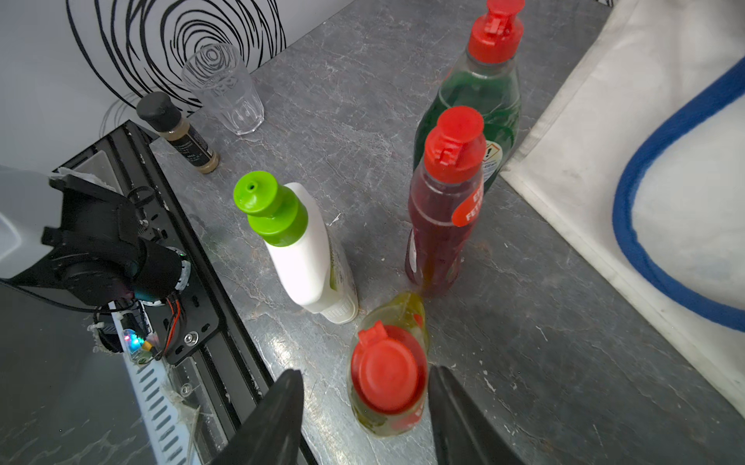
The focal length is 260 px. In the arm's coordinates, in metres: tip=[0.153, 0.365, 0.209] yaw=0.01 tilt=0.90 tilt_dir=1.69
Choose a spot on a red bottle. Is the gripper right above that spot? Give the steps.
Red bottle: at (446, 194)
Going straight down, the gripper lands at: (366, 379)
Error right in the image ≈ 0.041 m
Error up in the image ≈ 0.084 m
Image right, in the arm's axes = (cos(yaw), sin(yaw)) = (cos(0.01), sin(0.01)) = (1.000, 0.010)
Image up, in the arm's axes = (-sin(yaw), cos(yaw)) = (-0.010, 1.000)
Move = error right × image right + error up × image up = 0.041 × (1.000, 0.010) + 0.084 × (-0.010, 1.000) = (0.040, 0.084) m
Goal = tip + move = (0.153, 0.365) + (0.040, 0.084) = (0.193, 0.449) m
Distance to move = √(0.040² + 0.084²) = 0.093 m
Lined up (within 0.02 m)? 0.093 ≥ 0.02, so no
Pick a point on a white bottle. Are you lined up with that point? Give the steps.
White bottle: at (283, 210)
Going straight down, the gripper lands at: (366, 379)
Error right in the image ≈ -0.045 m
Error up in the image ≈ 0.073 m
Image right, in the arm's axes = (cos(yaw), sin(yaw)) = (cos(0.01), sin(0.01)) = (1.000, 0.010)
Image up, in the arm's axes = (-sin(yaw), cos(yaw)) = (-0.010, 1.000)
Move = error right × image right + error up × image up = -0.045 × (1.000, 0.010) + 0.073 × (-0.010, 1.000) = (-0.046, 0.073) m
Goal = tip + move = (0.153, 0.365) + (-0.046, 0.073) = (0.107, 0.438) m
Distance to move = √((-0.046)² + 0.073²) = 0.086 m
Lined up (within 0.02 m)? 0.086 ≥ 0.02, so no
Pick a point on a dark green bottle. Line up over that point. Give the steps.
Dark green bottle: at (479, 84)
Going straight down, the gripper lands at: (366, 379)
Error right in the image ≈ 0.074 m
Error up in the image ≈ 0.167 m
Image right, in the arm's axes = (cos(yaw), sin(yaw)) = (cos(0.01), sin(0.01)) = (1.000, 0.010)
Image up, in the arm's axes = (-sin(yaw), cos(yaw)) = (-0.010, 1.000)
Move = error right × image right + error up × image up = 0.074 × (1.000, 0.010) + 0.167 × (-0.010, 1.000) = (0.072, 0.168) m
Goal = tip + move = (0.153, 0.365) + (0.072, 0.168) = (0.225, 0.533) m
Distance to move = √(0.072² + 0.168²) = 0.183 m
Lined up already (within 0.02 m)? 0.183 ≥ 0.02, so no
